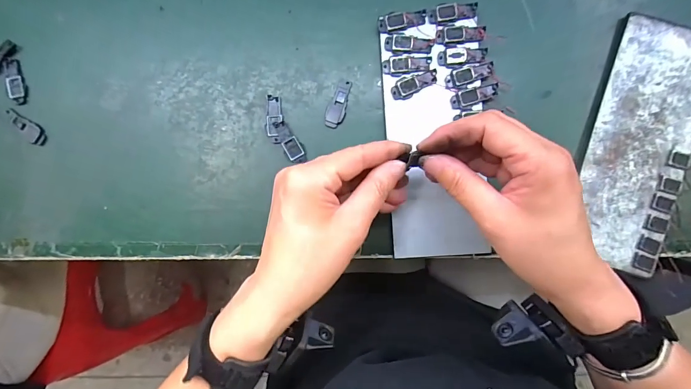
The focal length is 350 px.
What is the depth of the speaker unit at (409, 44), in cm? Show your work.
Opposite edges: (384, 43), (433, 44)
Physical size ≈ 4.1 cm
Size in pixels = √((433 - 384)² + (44 - 43)²) = 49 px
Distance = focal length · physical size / size in pixels = 350 · 4.1 / 49 = 29.3 cm
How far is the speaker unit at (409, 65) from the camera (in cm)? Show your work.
Opposite edges: (381, 67), (430, 63)
Physical size ≈ 4.1 cm
Size in pixels = √((430 - 381)² + (67 - 63)²) = 49 px
Distance = focal length · physical size / size in pixels = 350 · 4.1 / 49 = 29.3 cm
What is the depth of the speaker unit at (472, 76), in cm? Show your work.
Opposite edges: (445, 83), (493, 68)
Physical size ≈ 4.1 cm
Size in pixels = √((493 - 445)² + (83 - 68)²) = 50 px
Distance = focal length · physical size / size in pixels = 350 · 4.1 / 50 = 28.7 cm
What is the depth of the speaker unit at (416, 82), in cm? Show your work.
Opposite edges: (391, 92), (436, 77)
Physical size ≈ 3.9 cm
Size in pixels = √((436 - 391)² + (92 - 77)²) = 47 px
Distance = focal length · physical size / size in pixels = 350 · 3.9 / 47 = 29.0 cm
